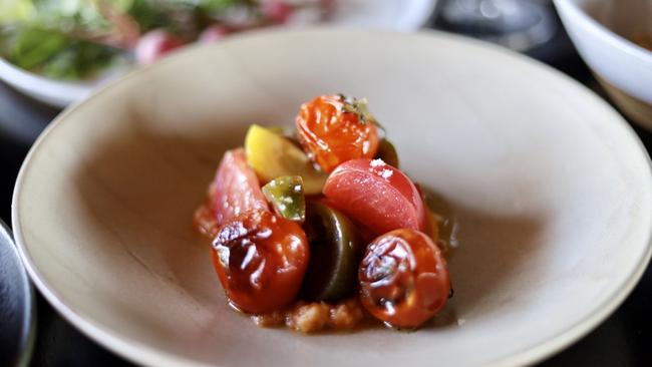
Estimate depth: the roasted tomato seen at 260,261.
roughly 345 millimeters
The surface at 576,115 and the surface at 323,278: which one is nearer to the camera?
the surface at 323,278
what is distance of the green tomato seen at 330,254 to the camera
roughly 355 millimeters
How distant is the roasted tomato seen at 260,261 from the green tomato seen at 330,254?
roughly 23 millimeters
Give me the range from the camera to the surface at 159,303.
roughly 347 millimeters
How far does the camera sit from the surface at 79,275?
roughly 339 millimeters
